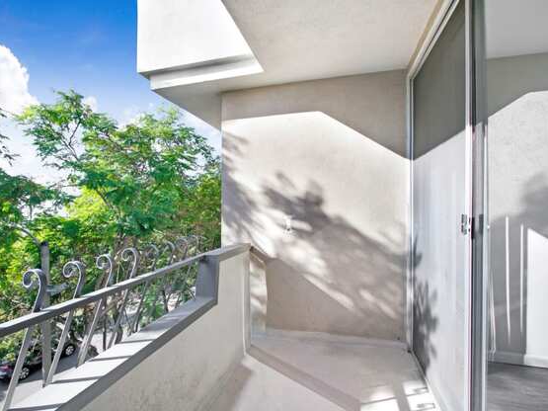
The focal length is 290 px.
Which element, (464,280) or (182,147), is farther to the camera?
(182,147)

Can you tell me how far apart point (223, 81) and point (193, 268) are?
237 centimetres

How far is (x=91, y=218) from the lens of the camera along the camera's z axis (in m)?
4.94

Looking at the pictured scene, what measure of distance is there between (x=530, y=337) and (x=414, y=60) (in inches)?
99.8

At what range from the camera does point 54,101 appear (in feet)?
18.3

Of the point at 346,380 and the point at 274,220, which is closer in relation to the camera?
the point at 346,380

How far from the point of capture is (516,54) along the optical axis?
2.45 m

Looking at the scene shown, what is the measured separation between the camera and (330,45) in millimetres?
2466

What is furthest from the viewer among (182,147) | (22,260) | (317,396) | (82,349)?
(182,147)

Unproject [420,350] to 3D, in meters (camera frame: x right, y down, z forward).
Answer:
(1.23, 1.23, 2.51)

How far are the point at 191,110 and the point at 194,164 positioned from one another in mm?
2652

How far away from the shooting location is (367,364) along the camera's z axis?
2.58 metres

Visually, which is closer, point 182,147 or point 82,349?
point 82,349

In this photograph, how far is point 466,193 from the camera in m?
1.57

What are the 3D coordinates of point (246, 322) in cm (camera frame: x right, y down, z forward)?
(-27, 112, 274)

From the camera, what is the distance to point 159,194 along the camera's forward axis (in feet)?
18.2

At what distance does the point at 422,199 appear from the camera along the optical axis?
2480 millimetres

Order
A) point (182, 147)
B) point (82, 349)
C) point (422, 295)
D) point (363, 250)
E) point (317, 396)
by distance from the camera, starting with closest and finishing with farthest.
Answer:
point (82, 349) → point (317, 396) → point (422, 295) → point (363, 250) → point (182, 147)

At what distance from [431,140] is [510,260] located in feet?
4.21

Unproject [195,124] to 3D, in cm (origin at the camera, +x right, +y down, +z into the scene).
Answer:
(-216, -218, 767)

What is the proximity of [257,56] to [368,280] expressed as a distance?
7.85ft

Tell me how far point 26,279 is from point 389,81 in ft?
10.5

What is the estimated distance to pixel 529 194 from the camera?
2.53 meters
